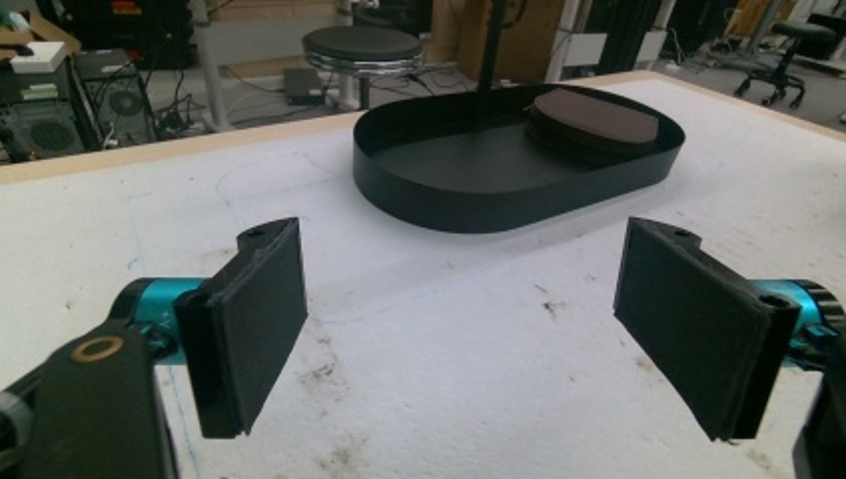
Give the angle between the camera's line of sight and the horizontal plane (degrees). 37°.
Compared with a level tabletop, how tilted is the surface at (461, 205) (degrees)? 88°.
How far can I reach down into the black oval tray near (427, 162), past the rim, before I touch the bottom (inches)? 1.1 inches.
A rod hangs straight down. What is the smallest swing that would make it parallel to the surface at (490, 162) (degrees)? 89°.
